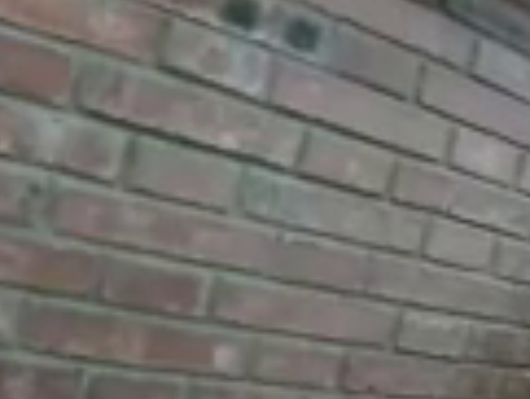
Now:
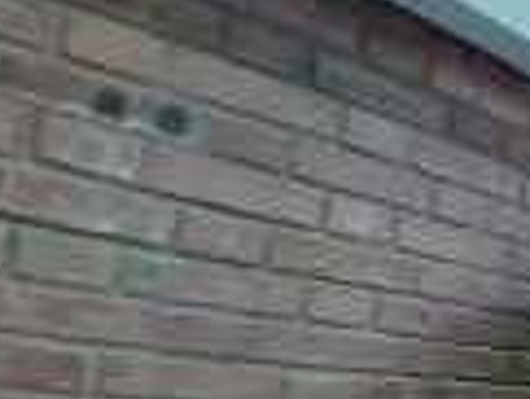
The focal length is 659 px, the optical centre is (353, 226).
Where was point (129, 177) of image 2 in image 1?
[255, 92]
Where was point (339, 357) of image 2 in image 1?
[454, 300]
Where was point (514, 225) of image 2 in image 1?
out of view
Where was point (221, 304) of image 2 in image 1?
[341, 234]
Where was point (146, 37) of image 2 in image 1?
out of view
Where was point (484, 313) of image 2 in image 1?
out of view
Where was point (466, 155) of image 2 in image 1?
out of view
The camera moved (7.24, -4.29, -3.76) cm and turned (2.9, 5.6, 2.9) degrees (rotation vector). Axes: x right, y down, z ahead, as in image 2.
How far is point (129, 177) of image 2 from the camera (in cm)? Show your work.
Match in image 1: (255, 92)
Lens distortion: too large to triangulate
Depth by eye ≈ 68.7 cm
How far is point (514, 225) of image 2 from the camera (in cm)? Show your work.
Match in image 1: out of view, so can't triangulate
Depth by eye ≈ 104.1 cm
